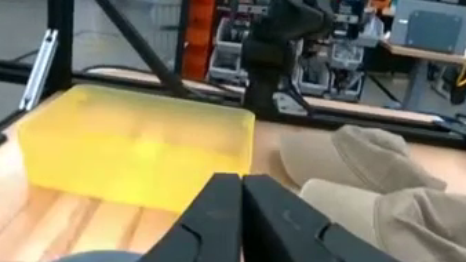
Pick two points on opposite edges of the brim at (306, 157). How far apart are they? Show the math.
Physical size ≈ 6.9 cm
Edge pixels: (282, 161), (337, 153)
Size in the image = √((337 − 282)² + (161 − 153)²) = 56 px
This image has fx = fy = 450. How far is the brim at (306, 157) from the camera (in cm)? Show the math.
Distance = focal length × physical size ÷ size in the image = 450 × 6.9 ÷ 56 = 55.4 cm
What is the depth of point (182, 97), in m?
0.756
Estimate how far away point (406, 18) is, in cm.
196.1
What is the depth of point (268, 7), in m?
0.581
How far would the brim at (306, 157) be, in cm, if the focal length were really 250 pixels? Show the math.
Distance = focal length × physical size ÷ size in the image = 250 × 6.9 ÷ 56 = 30.8 cm
